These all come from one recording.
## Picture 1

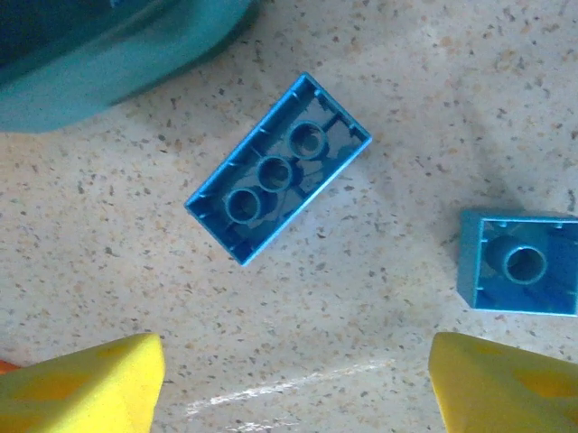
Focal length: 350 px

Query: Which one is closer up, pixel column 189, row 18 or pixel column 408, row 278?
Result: pixel column 189, row 18
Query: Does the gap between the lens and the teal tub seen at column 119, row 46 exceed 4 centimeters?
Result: Yes.
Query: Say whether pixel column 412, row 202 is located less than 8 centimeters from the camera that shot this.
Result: No.
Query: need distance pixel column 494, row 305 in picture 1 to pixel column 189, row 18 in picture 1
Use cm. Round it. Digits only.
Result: 13
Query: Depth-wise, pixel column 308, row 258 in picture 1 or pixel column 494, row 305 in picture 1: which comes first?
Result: pixel column 494, row 305 in picture 1
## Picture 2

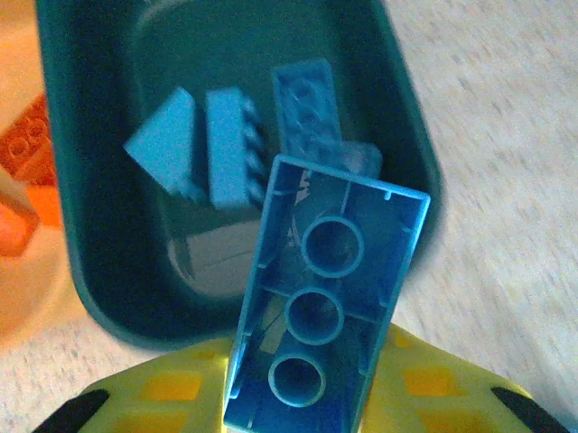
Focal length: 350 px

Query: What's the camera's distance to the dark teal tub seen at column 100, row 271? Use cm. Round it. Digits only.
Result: 16
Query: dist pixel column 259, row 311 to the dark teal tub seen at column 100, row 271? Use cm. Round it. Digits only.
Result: 11
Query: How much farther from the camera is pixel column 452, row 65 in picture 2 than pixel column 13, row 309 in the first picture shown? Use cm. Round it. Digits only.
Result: 4
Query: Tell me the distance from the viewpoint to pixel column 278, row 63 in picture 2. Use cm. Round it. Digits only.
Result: 23
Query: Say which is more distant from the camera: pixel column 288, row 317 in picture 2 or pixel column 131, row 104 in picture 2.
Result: pixel column 131, row 104 in picture 2
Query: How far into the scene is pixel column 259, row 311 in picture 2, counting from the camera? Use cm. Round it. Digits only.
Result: 9
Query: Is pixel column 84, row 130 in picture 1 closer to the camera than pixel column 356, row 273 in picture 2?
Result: No.
